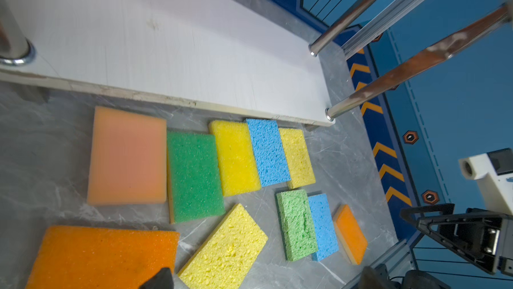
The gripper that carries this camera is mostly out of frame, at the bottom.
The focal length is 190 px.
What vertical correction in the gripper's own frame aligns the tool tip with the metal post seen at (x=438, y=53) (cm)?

The gripper's vertical error to the metal post seen at (x=438, y=53), expressed in its own frame, is 10.3 centimeters up.

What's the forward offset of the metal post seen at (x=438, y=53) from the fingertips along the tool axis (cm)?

The forward distance from the fingertips along the approach axis to the metal post seen at (x=438, y=53) is 26.9 centimeters.

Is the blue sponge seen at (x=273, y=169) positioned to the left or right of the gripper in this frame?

In the photo, the blue sponge seen at (x=273, y=169) is found to the right of the gripper.

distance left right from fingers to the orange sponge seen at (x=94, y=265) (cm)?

The TCP must translate sideways to align with the orange sponge seen at (x=94, y=265), by 16.6 centimeters left.

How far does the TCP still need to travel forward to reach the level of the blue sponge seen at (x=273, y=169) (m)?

The remaining forward travel before the fingers are even with the blue sponge seen at (x=273, y=169) is 0.264 meters.

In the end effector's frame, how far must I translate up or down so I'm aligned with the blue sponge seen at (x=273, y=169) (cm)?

The gripper's vertical error to the blue sponge seen at (x=273, y=169), expressed in its own frame, is 7.8 centimeters down.

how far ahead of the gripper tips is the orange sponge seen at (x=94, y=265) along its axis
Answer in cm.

The forward distance from the fingertips along the approach axis to the orange sponge seen at (x=94, y=265) is 6.9 centimeters.

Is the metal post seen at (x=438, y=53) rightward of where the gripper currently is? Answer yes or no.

yes

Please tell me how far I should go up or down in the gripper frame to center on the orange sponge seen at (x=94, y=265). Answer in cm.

For the arm to point straight at the orange sponge seen at (x=94, y=265), its up/down shift in the end effector's frame is 7.5 centimeters down.

